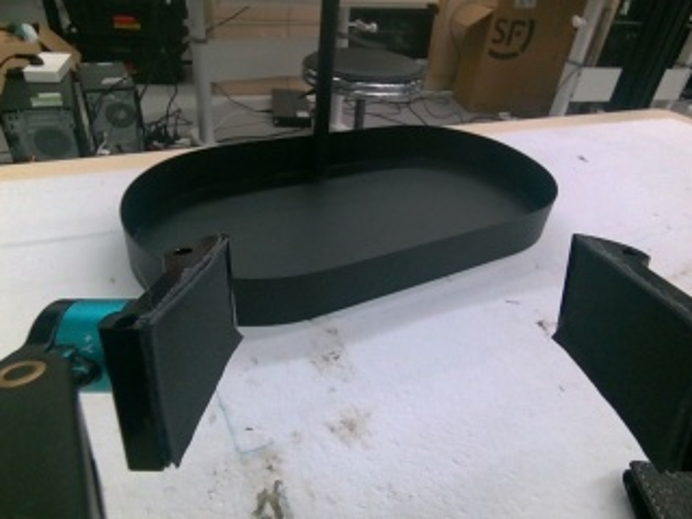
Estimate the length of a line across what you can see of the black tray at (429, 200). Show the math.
Real size ~ 27.5 cm
Edges: (127, 249), (555, 198)
Size in the image = sqrt((555 - 127)**2 + (249 - 198)**2) = 431 px
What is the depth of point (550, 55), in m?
2.51
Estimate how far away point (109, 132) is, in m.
1.46
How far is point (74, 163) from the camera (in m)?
0.38
